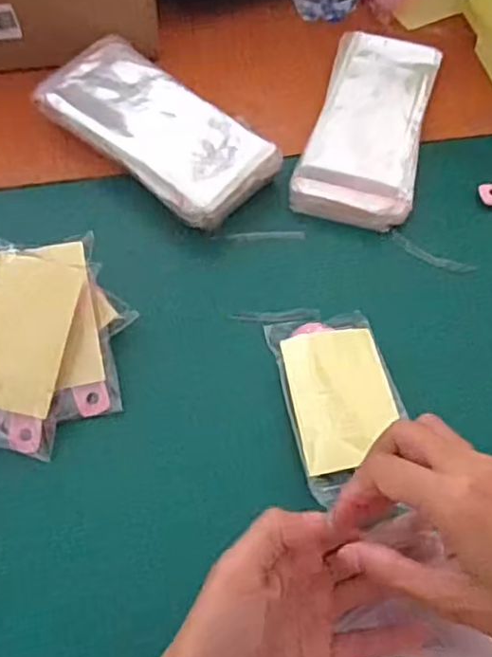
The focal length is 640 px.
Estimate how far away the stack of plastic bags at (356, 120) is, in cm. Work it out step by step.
Edge pixels: (387, 37), (344, 225)
Actual span: about 15.7 cm
Span in the image = sqrt((387 - 344)^2 + (225 - 37)^2) = 193 px
Distance from the camera = focal length * actual span / span in the image = 640 * 15.7 / 193 = 52.1 cm
